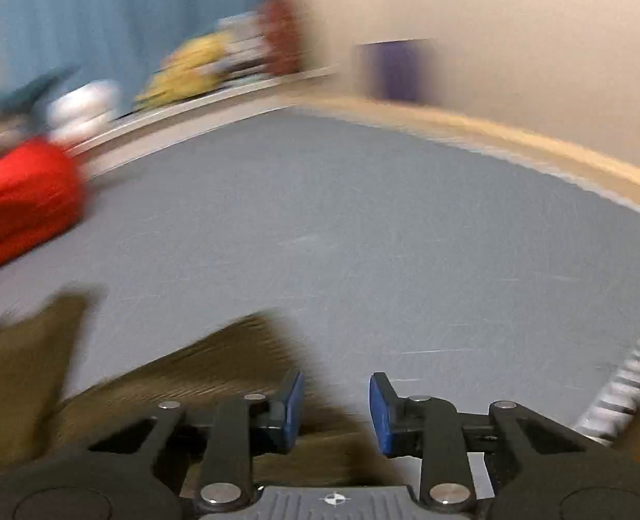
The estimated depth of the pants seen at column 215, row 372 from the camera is 11.1 inches.
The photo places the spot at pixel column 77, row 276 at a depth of 22.3 inches.
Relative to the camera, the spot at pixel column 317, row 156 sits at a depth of 31.1 inches.
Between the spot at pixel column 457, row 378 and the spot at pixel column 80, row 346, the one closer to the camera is the spot at pixel column 457, row 378.
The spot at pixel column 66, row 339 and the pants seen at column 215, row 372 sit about 10.5 inches from each other.
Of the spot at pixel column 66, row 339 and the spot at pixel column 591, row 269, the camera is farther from the spot at pixel column 66, row 339.
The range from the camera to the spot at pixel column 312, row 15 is 52.7 inches.
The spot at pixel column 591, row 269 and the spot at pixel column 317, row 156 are 23.3 inches apart.
